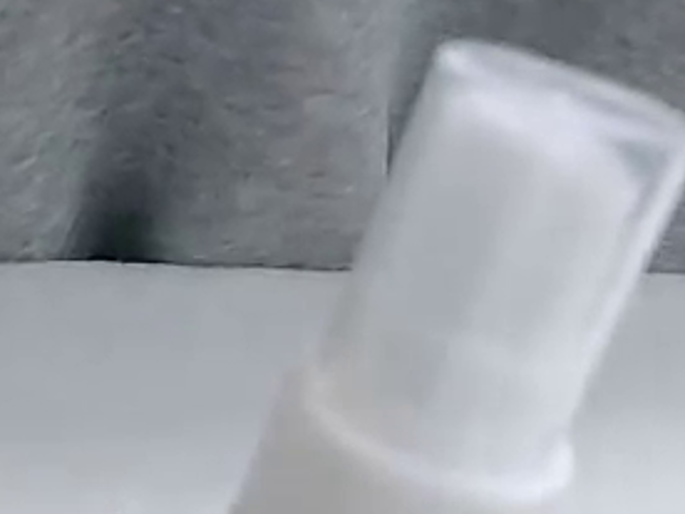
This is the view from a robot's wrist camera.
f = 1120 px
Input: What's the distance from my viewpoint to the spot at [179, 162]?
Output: 32.9cm.
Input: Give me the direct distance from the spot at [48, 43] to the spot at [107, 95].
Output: 2.2cm.
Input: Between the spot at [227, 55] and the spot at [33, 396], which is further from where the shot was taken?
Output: The spot at [227, 55].
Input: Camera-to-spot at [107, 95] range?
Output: 31.0cm.
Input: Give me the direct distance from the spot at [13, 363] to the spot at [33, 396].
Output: 1.4cm.
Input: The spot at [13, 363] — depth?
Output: 27.5cm.
